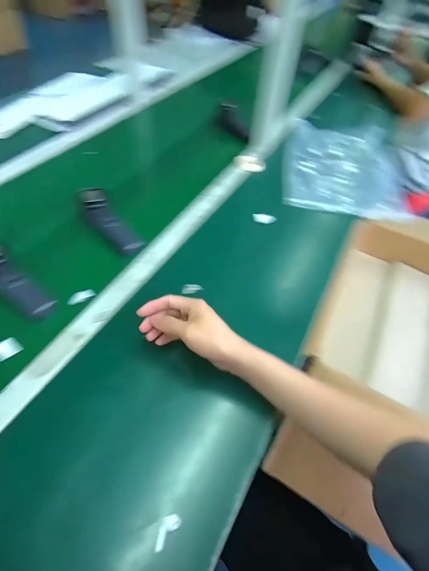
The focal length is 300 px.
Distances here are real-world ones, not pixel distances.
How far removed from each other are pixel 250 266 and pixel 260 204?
17.7 cm

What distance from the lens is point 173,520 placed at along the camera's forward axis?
0.341 meters

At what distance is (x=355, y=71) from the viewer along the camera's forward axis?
119.4cm

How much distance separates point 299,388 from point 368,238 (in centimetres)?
54.5

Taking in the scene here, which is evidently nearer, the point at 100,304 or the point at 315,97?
the point at 100,304

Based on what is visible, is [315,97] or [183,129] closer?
[183,129]

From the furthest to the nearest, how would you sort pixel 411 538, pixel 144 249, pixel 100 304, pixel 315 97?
pixel 315 97
pixel 144 249
pixel 100 304
pixel 411 538

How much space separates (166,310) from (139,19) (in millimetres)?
887

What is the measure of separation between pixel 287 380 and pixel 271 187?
1.976 ft

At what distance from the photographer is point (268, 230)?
2.813 ft

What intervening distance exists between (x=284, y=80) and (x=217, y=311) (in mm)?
635

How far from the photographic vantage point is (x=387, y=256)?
78.8cm

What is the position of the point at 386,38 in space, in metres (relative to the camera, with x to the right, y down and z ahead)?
(0.657, -0.945, 1.165)

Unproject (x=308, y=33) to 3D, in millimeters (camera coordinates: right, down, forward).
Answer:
(587, -1574, 1903)

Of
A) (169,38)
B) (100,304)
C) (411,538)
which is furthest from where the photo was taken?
(169,38)

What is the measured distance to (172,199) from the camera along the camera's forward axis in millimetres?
1019

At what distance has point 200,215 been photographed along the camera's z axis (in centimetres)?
65.3

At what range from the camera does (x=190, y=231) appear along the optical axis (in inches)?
24.90

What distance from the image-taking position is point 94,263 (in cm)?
91.1

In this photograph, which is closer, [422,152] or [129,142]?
[129,142]

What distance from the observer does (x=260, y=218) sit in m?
0.674

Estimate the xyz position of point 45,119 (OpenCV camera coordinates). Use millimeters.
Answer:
(-467, -458, 843)

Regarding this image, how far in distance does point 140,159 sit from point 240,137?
0.315m
